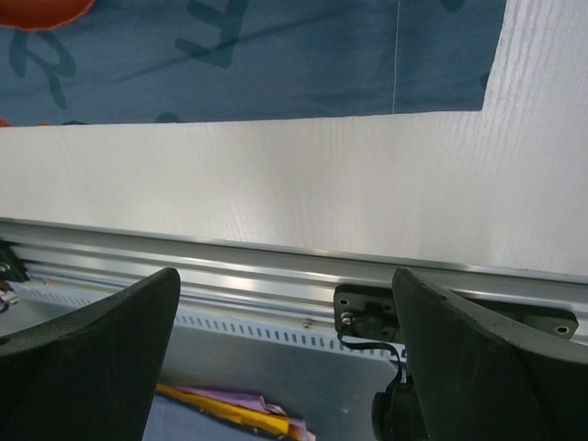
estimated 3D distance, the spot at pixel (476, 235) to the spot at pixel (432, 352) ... 7 in
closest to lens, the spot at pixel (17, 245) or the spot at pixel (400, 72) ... the spot at pixel (400, 72)
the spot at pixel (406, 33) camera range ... 8 in
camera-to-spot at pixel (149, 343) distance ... 5 in
